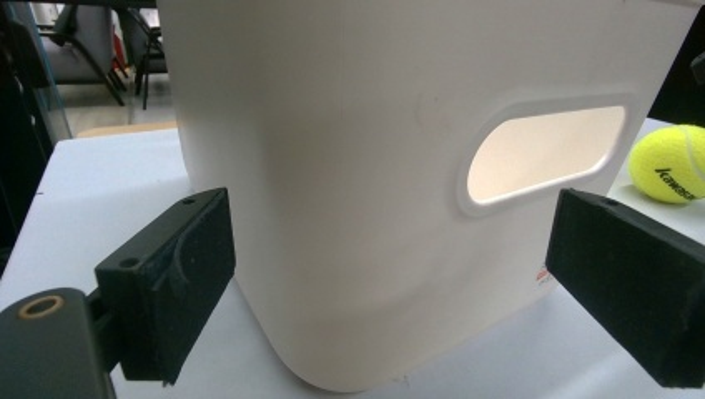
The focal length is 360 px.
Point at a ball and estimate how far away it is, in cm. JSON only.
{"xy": [670, 165], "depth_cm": 29.3}
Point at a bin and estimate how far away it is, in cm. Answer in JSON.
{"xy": [399, 167], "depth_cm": 9.7}
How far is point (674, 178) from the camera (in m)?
0.295
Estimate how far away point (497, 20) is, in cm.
8.9
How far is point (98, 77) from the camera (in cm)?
193.3
